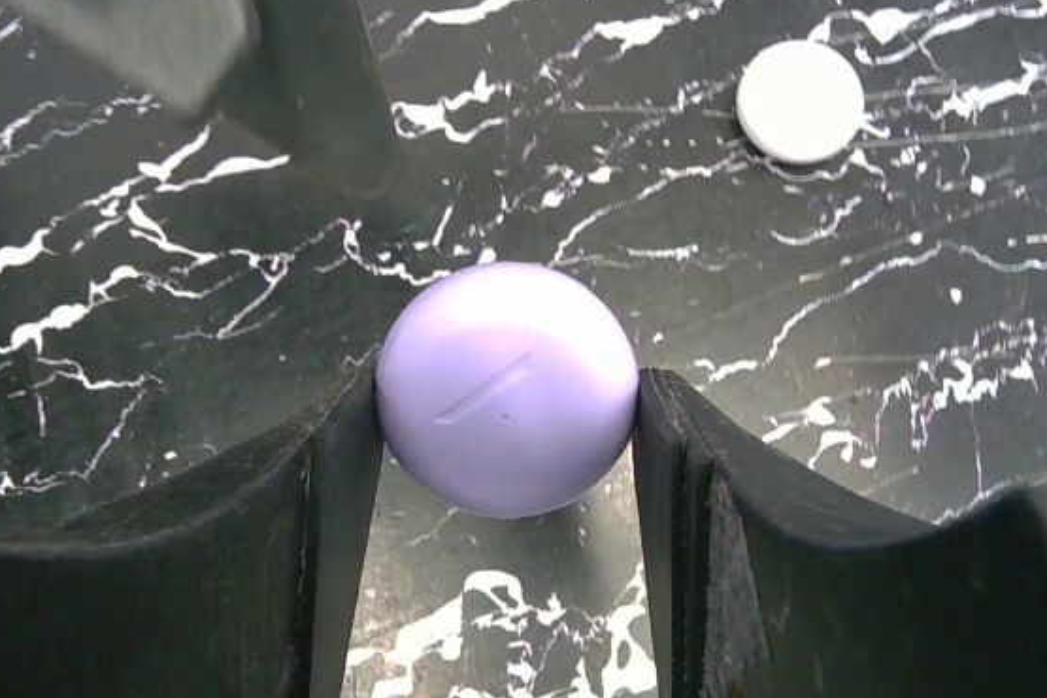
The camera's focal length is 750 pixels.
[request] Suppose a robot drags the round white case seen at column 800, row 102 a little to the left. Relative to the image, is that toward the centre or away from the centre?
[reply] toward the centre
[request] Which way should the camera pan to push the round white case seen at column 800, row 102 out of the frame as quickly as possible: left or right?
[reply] left
